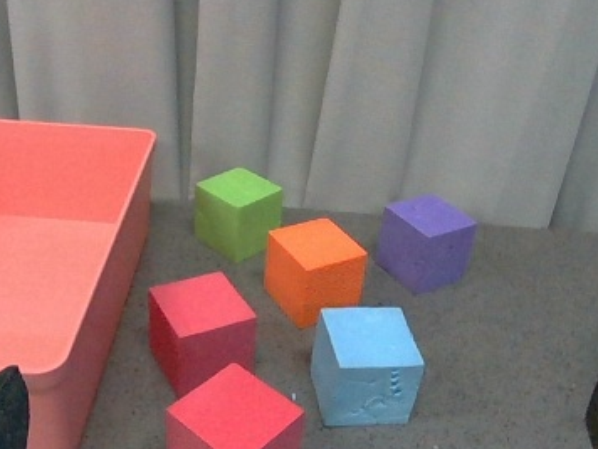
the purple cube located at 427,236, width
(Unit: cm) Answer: 8.0cm.
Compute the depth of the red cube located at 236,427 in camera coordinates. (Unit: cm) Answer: 38.2cm.
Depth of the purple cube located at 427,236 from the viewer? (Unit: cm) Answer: 56.8cm.
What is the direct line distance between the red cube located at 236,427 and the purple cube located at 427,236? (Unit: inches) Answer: 10.8in.
